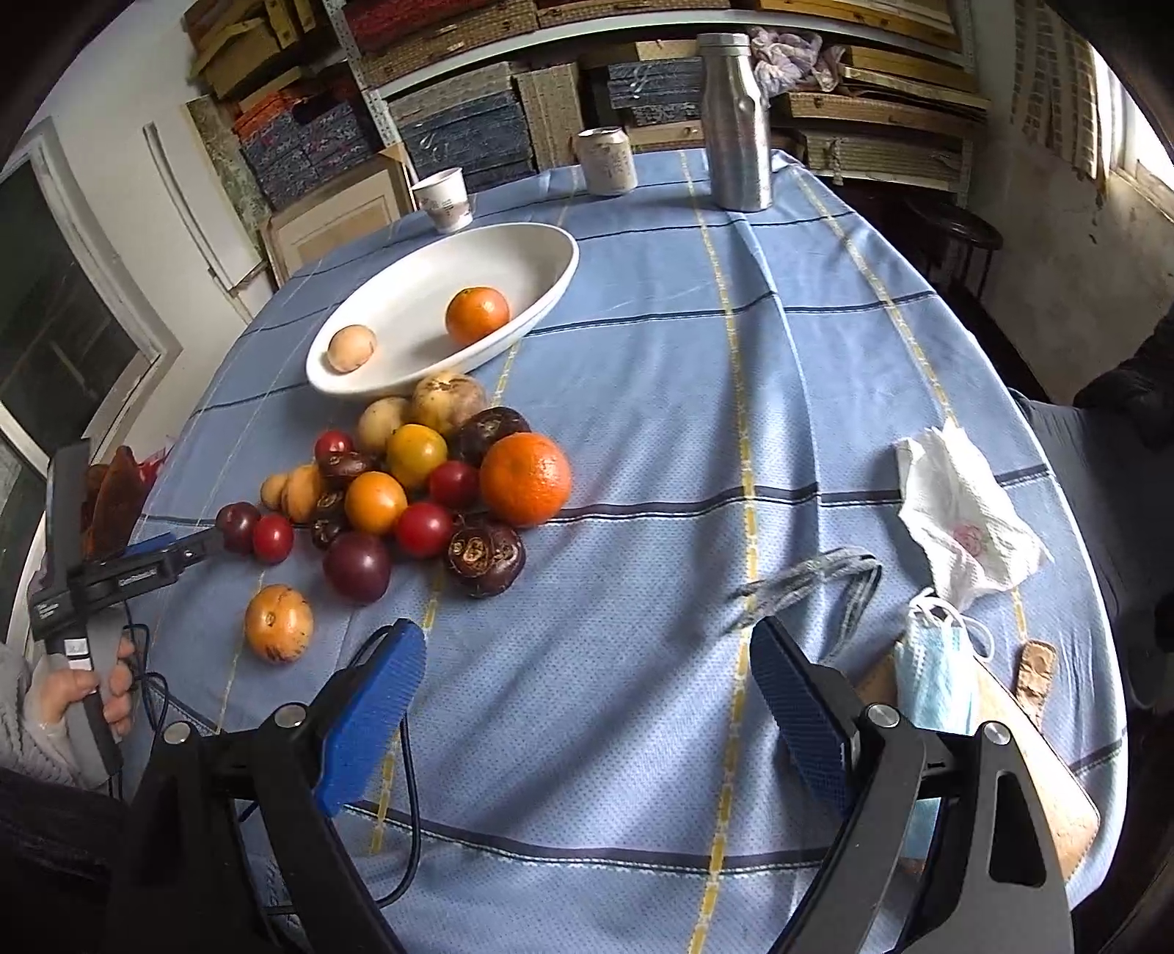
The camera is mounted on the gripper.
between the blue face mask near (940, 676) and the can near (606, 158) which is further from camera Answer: The can.
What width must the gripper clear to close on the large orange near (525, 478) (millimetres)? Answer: 45 millimetres.
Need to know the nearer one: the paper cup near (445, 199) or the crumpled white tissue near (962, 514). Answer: The crumpled white tissue.
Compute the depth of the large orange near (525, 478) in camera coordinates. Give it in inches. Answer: 8.1 inches.
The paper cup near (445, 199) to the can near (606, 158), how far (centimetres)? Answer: 21.9 centimetres.
